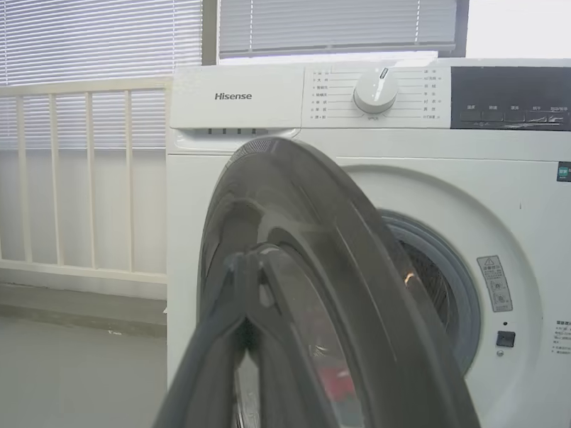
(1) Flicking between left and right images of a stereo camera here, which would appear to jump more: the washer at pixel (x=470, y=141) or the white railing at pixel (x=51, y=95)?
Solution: the washer
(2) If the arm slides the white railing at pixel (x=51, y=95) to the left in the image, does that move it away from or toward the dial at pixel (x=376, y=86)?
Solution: away from
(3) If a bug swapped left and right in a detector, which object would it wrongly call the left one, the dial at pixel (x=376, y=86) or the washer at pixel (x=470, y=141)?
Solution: the washer
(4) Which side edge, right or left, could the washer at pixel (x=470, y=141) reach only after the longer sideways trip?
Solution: left
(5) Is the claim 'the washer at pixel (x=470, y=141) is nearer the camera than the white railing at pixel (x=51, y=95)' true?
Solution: yes
